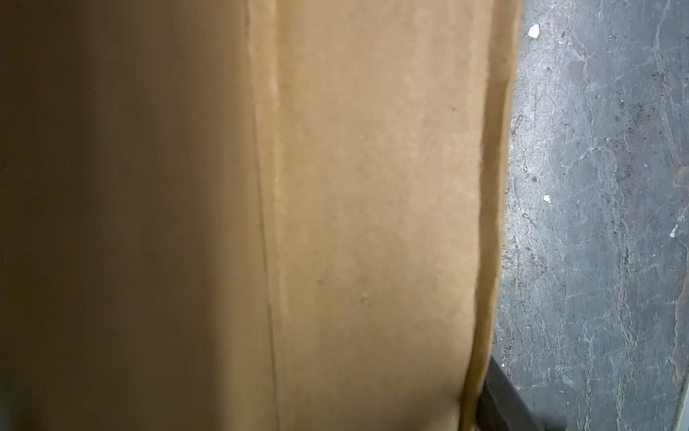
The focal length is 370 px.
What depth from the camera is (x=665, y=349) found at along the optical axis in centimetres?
25.4

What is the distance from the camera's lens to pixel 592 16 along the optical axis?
0.19m

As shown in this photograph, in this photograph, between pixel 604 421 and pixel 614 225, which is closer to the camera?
pixel 614 225

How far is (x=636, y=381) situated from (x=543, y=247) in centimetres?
12.2

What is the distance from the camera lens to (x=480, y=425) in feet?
0.23

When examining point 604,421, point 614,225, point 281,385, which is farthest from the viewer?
point 604,421

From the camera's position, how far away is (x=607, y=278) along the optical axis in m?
0.24

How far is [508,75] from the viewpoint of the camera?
0.06 m

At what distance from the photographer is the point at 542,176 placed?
0.22 metres

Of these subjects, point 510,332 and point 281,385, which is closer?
point 281,385

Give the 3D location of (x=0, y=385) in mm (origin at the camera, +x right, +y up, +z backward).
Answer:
(-223, -101, -285)

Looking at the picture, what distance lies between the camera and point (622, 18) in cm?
19.3

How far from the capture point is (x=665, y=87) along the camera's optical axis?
0.665ft

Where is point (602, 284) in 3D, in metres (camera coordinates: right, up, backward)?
(0.177, -0.043, -0.242)

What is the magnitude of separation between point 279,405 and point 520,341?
8.82 inches

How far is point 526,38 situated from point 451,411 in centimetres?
20.2

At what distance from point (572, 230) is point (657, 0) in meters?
0.14

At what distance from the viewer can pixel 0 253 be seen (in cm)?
25.0

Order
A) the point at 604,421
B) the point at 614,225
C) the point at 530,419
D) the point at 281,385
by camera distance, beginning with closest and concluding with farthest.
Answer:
the point at 530,419, the point at 281,385, the point at 614,225, the point at 604,421

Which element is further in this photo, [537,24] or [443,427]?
[537,24]

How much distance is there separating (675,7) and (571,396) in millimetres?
251

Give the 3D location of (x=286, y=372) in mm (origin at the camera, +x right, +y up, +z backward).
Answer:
(-11, -29, -82)

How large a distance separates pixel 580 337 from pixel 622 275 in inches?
1.94
